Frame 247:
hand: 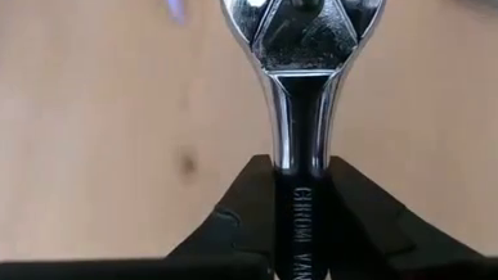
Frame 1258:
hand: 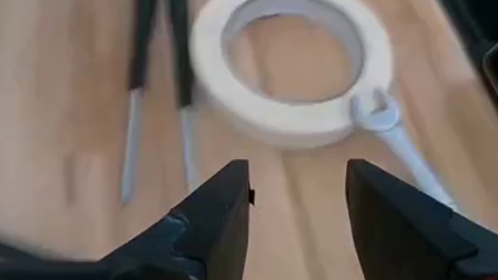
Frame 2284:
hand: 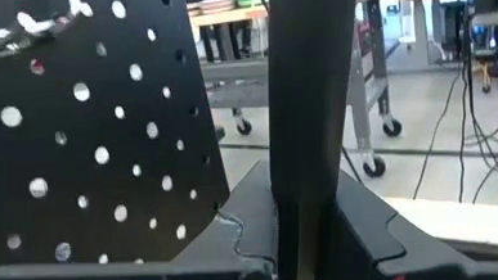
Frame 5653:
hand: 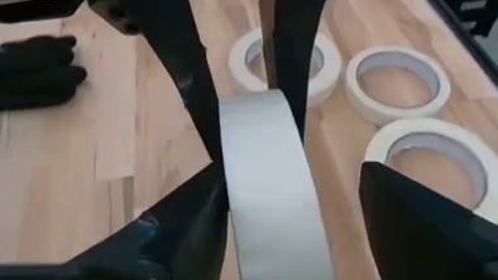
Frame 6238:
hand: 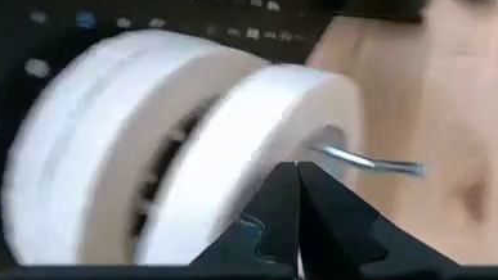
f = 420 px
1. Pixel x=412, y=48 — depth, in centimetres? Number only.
30
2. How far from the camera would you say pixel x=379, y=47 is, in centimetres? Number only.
31
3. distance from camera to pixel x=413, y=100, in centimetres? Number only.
27
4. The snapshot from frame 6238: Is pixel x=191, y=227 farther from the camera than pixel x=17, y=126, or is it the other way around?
pixel x=17, y=126
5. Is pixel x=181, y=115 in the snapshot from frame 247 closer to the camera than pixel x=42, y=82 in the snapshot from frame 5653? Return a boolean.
true
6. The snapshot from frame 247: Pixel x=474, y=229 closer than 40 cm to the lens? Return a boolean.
true
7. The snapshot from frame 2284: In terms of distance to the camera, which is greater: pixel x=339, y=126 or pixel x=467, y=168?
pixel x=467, y=168
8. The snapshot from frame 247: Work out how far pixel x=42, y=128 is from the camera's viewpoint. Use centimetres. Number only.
18
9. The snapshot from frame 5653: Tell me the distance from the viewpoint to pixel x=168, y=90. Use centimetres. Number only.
42
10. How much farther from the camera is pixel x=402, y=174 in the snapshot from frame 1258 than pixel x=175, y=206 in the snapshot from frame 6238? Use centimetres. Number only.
11
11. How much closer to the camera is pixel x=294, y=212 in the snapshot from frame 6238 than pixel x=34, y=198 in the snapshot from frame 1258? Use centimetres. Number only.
12
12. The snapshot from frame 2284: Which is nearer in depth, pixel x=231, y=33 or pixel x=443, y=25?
pixel x=231, y=33
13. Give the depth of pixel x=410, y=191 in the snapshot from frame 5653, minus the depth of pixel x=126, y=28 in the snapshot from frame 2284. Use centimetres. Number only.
-8
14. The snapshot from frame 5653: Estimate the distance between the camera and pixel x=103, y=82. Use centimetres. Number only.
44
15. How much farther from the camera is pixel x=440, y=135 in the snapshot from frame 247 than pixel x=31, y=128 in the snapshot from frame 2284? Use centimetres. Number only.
2
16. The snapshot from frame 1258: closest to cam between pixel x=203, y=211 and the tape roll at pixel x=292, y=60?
pixel x=203, y=211
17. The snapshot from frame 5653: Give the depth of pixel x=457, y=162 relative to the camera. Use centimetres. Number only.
36
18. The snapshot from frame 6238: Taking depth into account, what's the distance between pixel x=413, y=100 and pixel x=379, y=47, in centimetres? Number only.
6
